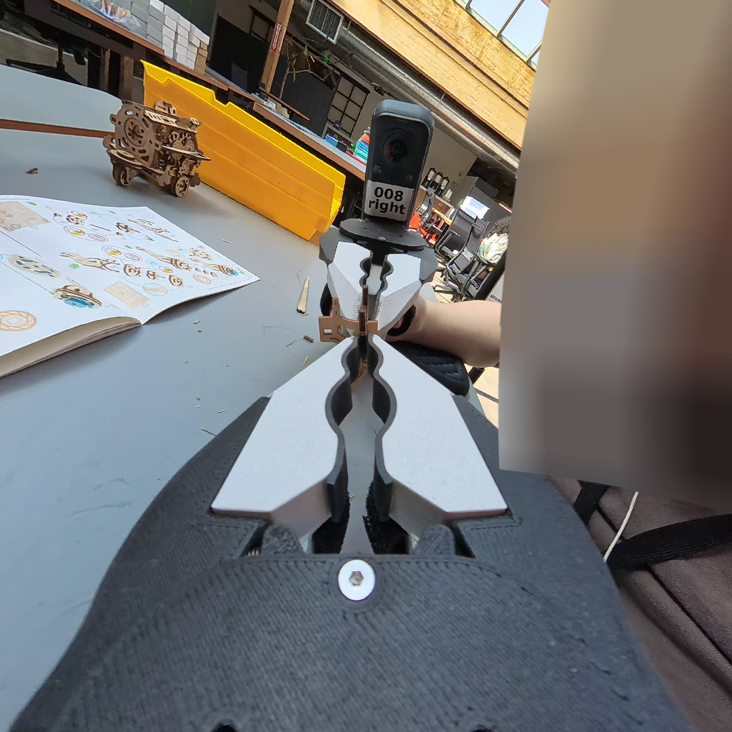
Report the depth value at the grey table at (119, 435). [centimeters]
14.8 cm

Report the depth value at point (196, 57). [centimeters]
254.7 cm

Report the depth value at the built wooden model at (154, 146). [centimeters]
32.8 cm

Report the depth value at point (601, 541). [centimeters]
21.9 cm

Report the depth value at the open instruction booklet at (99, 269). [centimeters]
21.5 cm

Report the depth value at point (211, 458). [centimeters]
7.6 cm

